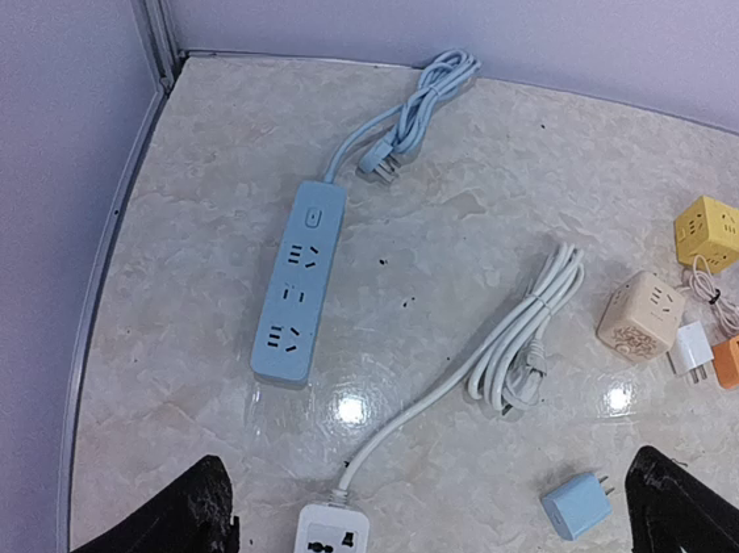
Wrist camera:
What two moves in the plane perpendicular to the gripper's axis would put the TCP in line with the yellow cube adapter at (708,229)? right 0.296 m, down 0.074 m
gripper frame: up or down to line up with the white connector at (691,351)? down
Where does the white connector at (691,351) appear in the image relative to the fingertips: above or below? above
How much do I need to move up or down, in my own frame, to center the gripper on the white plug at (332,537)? down 0.206 m
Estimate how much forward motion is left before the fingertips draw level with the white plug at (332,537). about 0.097 m
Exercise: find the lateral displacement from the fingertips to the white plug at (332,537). left 0.062 m
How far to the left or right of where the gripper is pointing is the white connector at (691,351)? right 0.257 m
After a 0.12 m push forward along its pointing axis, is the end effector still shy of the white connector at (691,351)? yes
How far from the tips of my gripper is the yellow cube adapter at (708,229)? about 0.445 m
